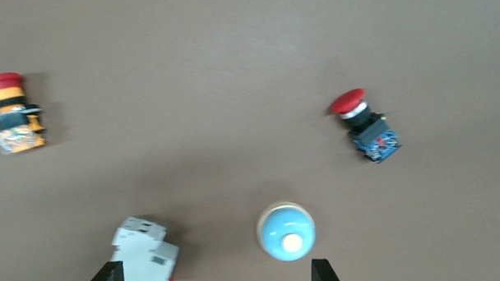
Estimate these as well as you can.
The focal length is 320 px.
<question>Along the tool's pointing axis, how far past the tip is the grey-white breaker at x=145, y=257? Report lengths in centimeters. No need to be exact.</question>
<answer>16 centimeters along the approach axis.</answer>
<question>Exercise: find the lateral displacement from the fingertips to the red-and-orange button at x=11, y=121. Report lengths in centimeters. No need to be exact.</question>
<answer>Approximately 21 centimeters to the left.</answer>
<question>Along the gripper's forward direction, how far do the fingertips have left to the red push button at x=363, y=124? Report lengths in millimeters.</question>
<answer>Roughly 179 millimeters ahead of the tips.</answer>
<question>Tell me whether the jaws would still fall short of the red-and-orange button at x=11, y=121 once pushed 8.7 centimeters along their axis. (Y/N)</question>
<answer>Y</answer>
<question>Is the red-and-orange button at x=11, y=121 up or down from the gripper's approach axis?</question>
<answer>Shift up.</answer>
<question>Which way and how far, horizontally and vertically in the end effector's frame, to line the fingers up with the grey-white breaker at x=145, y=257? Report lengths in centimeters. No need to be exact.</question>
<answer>Move 9 centimeters to the left and 7 centimeters down.</answer>
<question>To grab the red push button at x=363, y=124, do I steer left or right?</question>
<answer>Pretty sure it's right.</answer>
